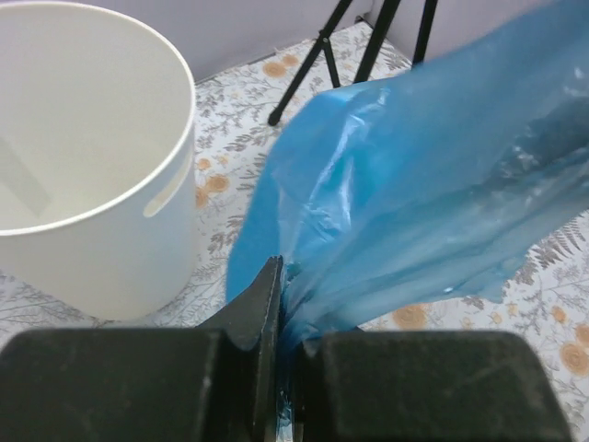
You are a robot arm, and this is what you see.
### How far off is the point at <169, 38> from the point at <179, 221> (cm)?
That's roughly 35.8 cm.

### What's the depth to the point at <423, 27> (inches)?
It's 15.0 in away.

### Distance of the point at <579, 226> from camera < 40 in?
yes

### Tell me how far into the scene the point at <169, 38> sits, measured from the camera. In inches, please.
Close to 20.2 in.

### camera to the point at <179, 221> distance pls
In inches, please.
Maybe 11.2 in.

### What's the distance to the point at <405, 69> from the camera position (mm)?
Somewhere near 672 mm.

